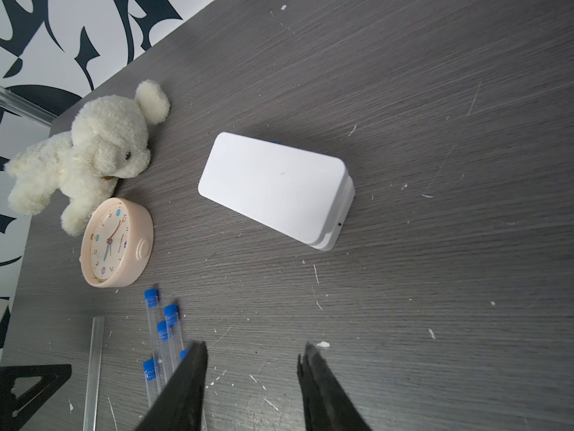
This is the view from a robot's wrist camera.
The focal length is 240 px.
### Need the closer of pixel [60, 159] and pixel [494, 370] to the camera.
pixel [494, 370]

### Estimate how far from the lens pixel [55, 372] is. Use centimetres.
26.5

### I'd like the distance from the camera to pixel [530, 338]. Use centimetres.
16.9

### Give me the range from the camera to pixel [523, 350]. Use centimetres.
16.9

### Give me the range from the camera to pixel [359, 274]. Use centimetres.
21.7

